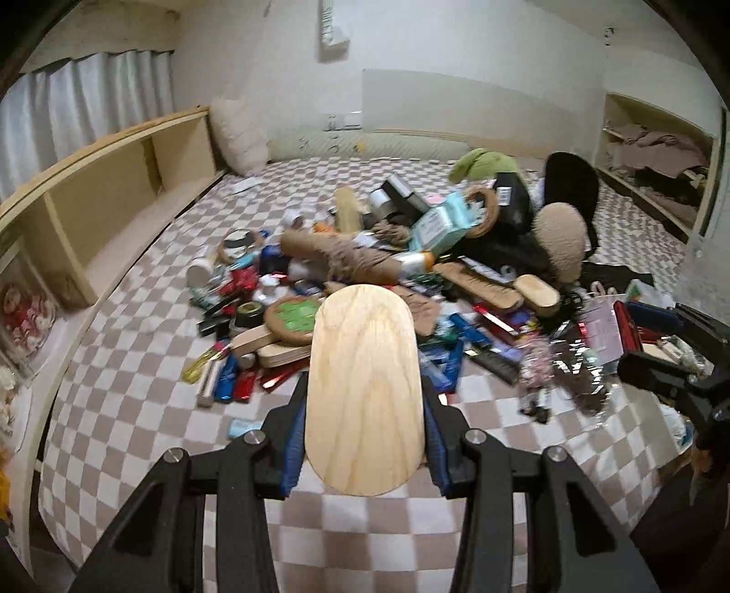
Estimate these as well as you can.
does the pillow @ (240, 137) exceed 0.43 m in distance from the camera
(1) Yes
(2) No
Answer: 1
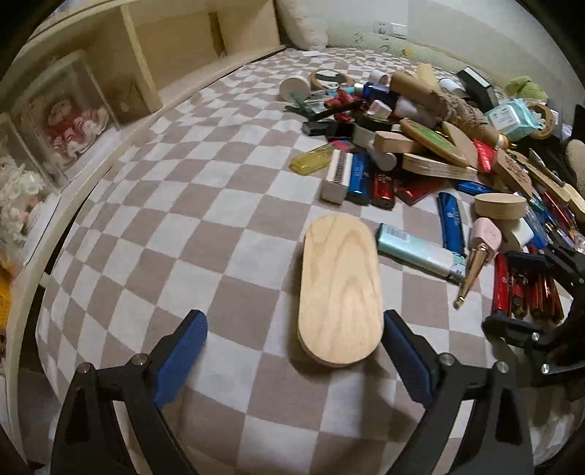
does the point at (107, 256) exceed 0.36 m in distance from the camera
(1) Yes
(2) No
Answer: 2
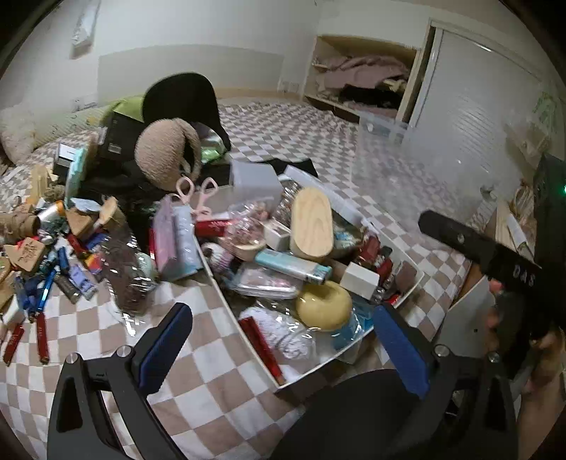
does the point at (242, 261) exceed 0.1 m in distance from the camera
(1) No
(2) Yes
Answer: 2
